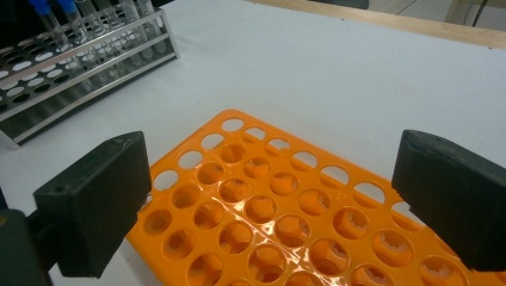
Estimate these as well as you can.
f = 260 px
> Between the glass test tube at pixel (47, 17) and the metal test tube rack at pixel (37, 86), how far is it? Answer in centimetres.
8.1 cm
